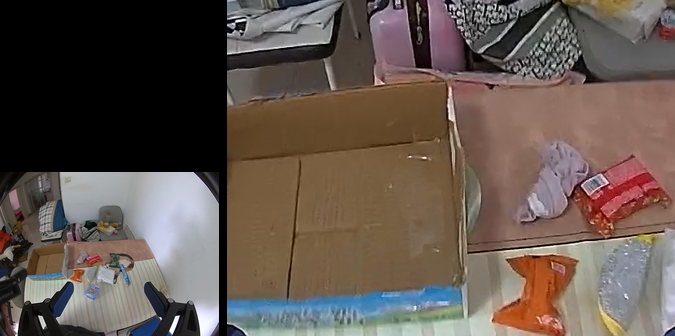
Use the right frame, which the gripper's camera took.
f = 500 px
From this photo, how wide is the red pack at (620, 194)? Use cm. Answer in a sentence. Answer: The estimated width of the red pack at (620, 194) is 6.2 centimeters.
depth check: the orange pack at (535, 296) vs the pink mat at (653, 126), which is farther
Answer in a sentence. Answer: Checking the orange pack at (535, 296) against the pink mat at (653, 126), the farther from the camera turns out to be the pink mat.
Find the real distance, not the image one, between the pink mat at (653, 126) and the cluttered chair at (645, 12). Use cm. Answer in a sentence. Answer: Measured in 3D, the distance from the pink mat at (653, 126) to the cluttered chair at (645, 12) is 58.9 centimeters.
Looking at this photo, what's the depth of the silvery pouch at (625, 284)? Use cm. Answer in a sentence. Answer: From where the picture was taken, the silvery pouch at (625, 284) is about 50.8 centimeters away.
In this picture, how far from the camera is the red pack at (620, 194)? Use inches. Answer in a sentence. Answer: Seen from the camera, the red pack at (620, 194) lies at a depth of 22.5 inches.
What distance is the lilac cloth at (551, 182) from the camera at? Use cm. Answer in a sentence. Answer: Looking through the camera, the lilac cloth at (551, 182) is about 56.8 centimeters away.
